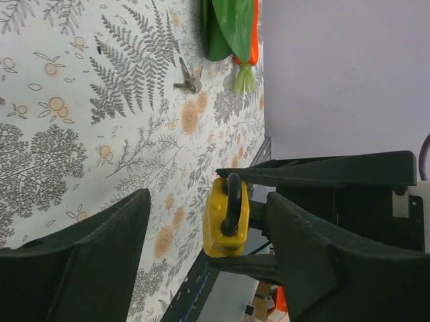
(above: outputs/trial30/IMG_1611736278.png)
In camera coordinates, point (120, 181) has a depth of 260 mm.
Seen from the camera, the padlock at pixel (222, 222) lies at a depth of 158 mm.
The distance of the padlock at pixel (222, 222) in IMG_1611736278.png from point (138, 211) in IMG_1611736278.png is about 56 mm.
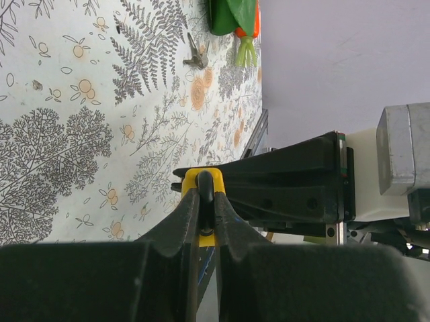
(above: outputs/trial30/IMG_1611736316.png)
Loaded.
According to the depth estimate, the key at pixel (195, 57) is 345 mm from the camera.
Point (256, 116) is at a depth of 712 mm.
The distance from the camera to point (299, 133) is 829 mm.
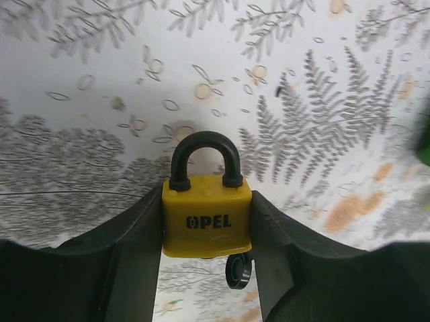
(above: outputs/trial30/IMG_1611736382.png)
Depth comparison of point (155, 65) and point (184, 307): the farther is point (184, 307).
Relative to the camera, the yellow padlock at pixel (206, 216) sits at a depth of 123 mm.
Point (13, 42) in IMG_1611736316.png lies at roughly 147 mm from the camera.
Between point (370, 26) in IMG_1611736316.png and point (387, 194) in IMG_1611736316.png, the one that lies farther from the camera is point (370, 26) in IMG_1611736316.png.
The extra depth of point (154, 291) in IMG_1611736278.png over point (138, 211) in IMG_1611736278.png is 221 mm.
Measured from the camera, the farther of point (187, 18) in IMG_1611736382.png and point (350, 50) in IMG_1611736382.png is point (350, 50) in IMG_1611736382.png.
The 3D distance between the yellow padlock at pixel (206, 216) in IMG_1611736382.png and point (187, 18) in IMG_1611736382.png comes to 88 mm.
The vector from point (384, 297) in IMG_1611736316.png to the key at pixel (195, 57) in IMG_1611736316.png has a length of 354 mm.
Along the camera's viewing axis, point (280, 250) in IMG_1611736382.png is 75 mm out.
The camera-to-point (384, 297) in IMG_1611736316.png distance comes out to 29 mm.
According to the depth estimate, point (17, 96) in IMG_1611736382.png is 101 mm from the camera.
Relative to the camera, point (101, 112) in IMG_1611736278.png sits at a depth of 227 mm.
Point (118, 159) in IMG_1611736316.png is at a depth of 241 mm.
